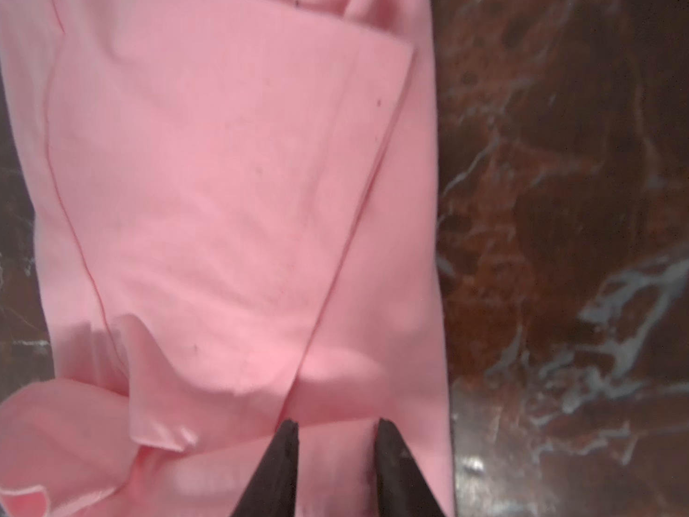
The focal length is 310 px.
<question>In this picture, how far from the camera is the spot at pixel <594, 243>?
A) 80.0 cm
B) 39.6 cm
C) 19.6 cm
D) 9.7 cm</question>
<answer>D</answer>
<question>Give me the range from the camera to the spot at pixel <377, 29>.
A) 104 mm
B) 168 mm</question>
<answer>A</answer>
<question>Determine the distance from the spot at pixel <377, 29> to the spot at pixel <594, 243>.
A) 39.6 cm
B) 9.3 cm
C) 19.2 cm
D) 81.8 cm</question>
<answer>B</answer>
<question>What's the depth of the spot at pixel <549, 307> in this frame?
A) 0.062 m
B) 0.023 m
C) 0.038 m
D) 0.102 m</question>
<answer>D</answer>
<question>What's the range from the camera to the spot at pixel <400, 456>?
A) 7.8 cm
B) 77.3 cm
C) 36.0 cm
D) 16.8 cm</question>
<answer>A</answer>
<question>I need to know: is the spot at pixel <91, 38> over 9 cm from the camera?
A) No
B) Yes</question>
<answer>B</answer>
